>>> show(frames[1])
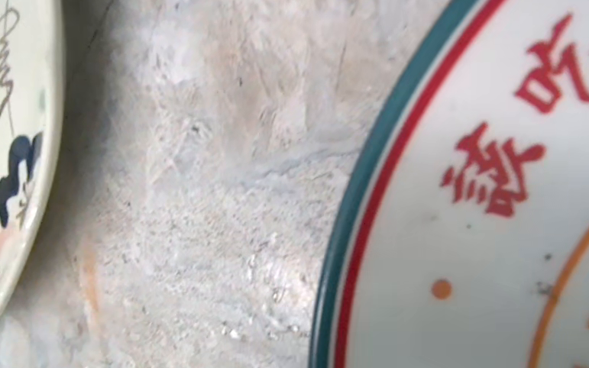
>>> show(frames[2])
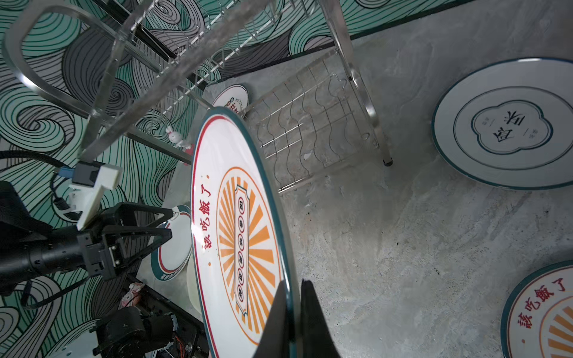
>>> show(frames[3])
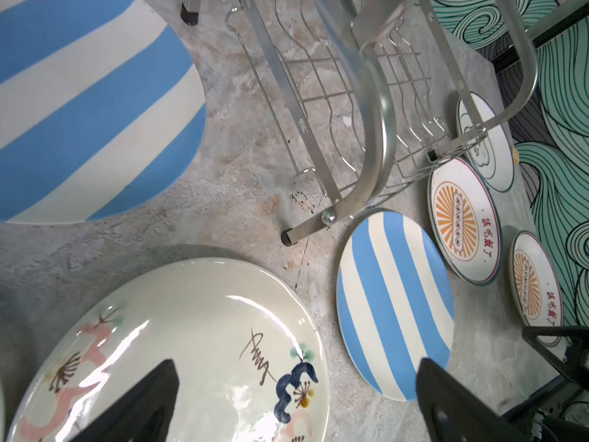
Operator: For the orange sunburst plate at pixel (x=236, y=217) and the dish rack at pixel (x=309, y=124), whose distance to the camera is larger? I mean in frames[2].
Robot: the dish rack
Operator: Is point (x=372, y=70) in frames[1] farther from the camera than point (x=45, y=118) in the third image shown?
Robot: nope
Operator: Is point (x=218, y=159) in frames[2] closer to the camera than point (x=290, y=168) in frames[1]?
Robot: nope
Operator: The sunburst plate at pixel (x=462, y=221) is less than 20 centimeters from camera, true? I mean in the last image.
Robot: nope
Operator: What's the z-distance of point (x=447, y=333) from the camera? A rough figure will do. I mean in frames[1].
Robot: approximately 10 centimeters
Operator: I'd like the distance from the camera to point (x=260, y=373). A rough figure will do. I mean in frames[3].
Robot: approximately 20 centimeters
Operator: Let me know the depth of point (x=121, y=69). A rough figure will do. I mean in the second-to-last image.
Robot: approximately 66 centimeters
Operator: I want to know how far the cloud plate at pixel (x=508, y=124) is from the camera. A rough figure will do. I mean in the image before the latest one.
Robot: approximately 31 centimeters
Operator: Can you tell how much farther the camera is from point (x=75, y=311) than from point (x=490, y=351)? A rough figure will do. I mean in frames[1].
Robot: approximately 8 centimeters
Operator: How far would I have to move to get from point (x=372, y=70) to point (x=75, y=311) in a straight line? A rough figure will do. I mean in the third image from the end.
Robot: approximately 13 centimeters
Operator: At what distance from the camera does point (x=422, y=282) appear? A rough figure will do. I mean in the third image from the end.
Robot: approximately 10 centimeters
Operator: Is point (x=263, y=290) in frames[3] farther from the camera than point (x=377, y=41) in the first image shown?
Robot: yep
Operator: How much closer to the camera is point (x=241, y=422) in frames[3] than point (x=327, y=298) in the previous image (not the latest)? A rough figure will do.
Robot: 17 centimeters
